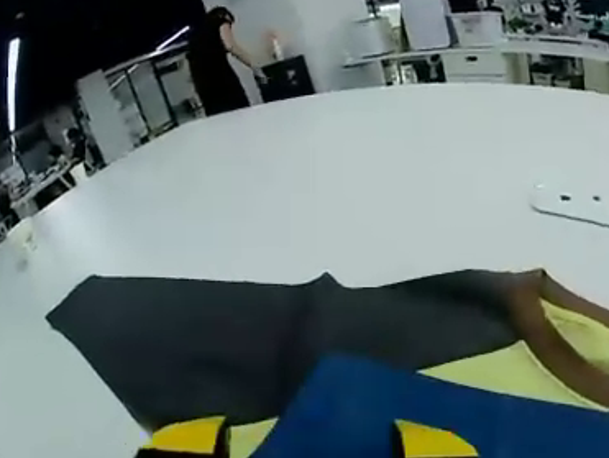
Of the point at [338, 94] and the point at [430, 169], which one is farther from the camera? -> the point at [338, 94]
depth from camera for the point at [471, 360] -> ~14.9 cm
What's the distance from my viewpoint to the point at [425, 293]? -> ~19.7 cm
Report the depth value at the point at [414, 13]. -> ~177.2 cm
